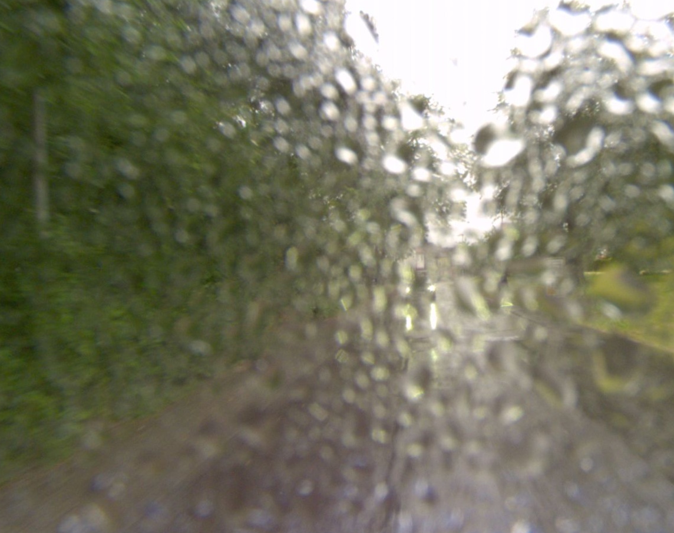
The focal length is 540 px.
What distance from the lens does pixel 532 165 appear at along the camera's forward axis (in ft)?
75.2

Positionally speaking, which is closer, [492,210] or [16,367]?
[16,367]

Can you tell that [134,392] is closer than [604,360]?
Yes

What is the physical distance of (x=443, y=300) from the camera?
29.0 meters

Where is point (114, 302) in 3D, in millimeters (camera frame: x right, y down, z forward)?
(-2416, 417, 6487)

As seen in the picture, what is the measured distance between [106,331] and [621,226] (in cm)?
2215

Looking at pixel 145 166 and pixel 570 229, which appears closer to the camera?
pixel 145 166

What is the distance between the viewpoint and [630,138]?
1966 centimetres

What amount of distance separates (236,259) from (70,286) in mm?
4692

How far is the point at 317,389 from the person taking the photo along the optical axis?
801cm

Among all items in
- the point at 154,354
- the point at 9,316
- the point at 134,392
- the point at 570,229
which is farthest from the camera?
the point at 570,229

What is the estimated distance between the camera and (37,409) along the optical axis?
4.83 m

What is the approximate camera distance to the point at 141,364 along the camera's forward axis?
624 cm

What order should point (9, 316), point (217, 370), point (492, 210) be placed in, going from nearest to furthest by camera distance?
point (9, 316) < point (217, 370) < point (492, 210)

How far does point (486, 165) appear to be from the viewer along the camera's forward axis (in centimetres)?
2455

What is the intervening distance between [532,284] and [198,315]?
29911 millimetres

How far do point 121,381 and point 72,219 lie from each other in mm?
1597

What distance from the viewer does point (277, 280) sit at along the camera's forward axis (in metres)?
12.8

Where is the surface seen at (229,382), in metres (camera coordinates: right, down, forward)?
(-1.48, 1.70, 8.14)

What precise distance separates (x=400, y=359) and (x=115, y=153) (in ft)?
20.4

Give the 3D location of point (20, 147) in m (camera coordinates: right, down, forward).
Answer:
(-2.56, -0.98, 4.94)

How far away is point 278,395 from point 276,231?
20.0ft

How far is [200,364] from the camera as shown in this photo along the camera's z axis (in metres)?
7.71
